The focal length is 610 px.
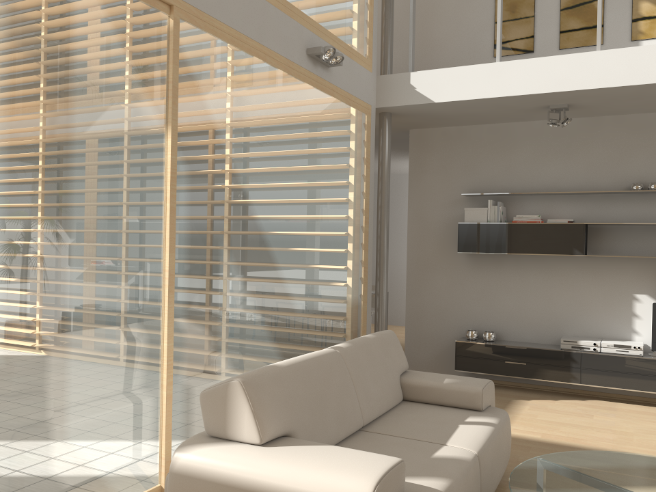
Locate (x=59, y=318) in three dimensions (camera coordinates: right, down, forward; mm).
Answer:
(-1170, 317, 2652)

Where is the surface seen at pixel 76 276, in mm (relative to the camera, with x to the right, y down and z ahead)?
(-1125, 137, 2731)

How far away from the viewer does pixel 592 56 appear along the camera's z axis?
15.9 ft

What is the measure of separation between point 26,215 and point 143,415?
1204 millimetres

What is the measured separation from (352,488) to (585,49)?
526 cm

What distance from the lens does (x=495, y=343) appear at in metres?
6.00

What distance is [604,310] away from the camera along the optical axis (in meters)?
5.78

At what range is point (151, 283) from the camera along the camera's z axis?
10.3ft

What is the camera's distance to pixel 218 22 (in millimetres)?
3562

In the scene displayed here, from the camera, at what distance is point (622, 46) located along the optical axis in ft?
18.8

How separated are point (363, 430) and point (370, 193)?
2.83 m

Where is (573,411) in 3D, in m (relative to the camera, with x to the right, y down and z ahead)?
(2.14, 1.44, 5.23)

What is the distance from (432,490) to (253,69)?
8.96 ft

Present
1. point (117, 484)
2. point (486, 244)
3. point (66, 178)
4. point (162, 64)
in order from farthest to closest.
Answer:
point (486, 244), point (162, 64), point (117, 484), point (66, 178)

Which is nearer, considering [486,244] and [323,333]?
[323,333]

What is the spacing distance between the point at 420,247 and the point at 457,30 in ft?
7.72

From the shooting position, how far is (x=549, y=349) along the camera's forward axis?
18.8 ft

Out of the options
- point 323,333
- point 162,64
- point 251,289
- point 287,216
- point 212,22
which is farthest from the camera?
point 323,333

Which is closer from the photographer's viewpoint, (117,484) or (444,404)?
(117,484)

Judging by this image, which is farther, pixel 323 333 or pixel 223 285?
pixel 323 333

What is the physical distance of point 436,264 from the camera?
21.5 ft

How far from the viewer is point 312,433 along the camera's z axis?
2737 mm

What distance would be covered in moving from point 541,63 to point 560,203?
1548 millimetres
